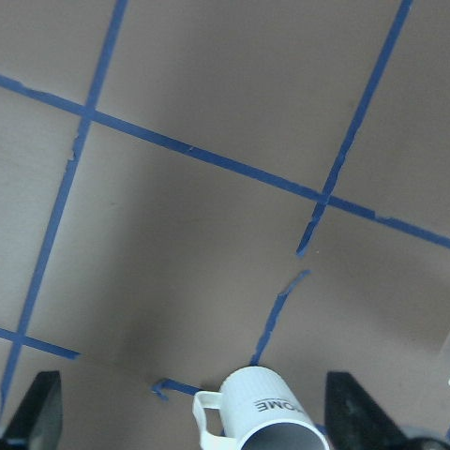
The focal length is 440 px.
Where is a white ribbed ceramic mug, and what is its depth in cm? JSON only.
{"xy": [262, 416], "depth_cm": 37.3}
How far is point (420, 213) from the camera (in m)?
0.437
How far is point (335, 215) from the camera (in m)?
0.434
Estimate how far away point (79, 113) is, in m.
0.399
